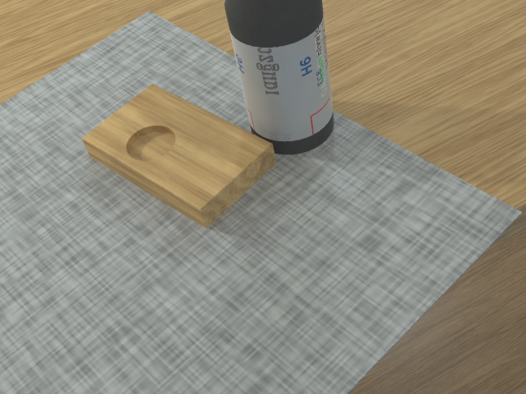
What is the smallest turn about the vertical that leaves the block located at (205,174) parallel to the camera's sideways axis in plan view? 41 deg.
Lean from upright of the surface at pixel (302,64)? 0 deg.
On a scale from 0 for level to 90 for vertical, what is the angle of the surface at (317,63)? 90 deg.
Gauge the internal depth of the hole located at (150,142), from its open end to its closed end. 0.7 cm.
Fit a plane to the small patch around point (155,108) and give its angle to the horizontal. 0 deg.
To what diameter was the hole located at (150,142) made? 4.0 cm.
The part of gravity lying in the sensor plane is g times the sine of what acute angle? 43 deg.
